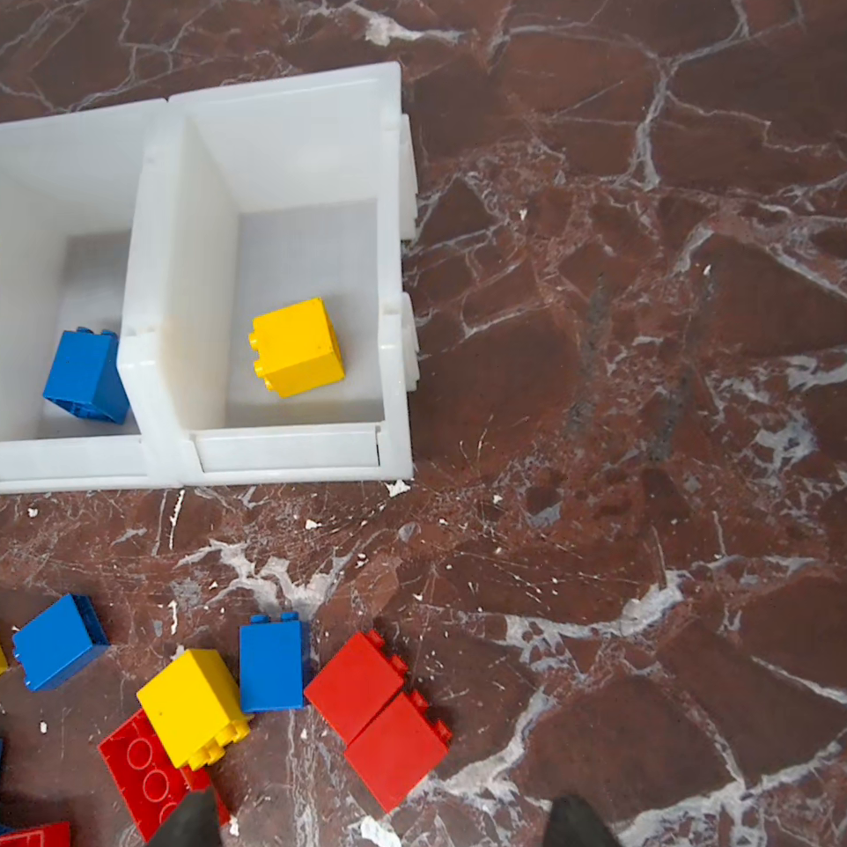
Is the yellow lego at x=298, y=353 narrower than a width of 6cm? (yes/no) Answer: Yes
Which way must the white bin at x=169, y=217 move to reach the yellow lego at x=298, y=353, left or right? Answer: Right
with the white bin at x=169, y=217 as reference, is the yellow lego at x=298, y=353 up or down in the image Answer: Down
